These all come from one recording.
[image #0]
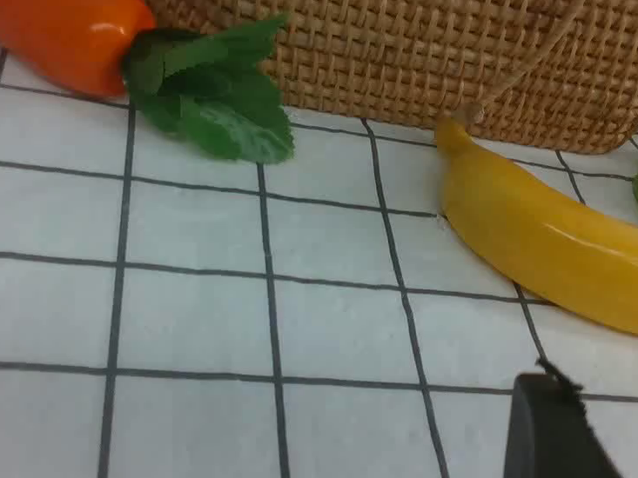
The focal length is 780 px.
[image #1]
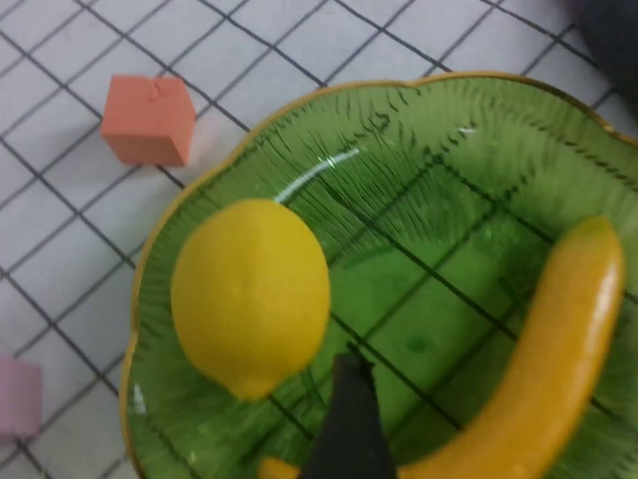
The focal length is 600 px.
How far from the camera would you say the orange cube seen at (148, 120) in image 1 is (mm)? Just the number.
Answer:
288
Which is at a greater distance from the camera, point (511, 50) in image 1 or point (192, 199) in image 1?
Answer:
point (511, 50) in image 1
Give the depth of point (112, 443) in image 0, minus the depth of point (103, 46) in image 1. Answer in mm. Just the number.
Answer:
-130
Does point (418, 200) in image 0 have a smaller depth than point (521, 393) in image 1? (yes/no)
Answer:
No.
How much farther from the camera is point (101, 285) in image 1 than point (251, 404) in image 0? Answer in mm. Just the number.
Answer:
41
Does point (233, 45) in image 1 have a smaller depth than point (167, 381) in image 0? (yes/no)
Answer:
No.
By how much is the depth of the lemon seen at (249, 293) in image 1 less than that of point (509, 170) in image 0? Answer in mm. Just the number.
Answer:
69
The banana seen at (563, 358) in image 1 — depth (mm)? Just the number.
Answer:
232
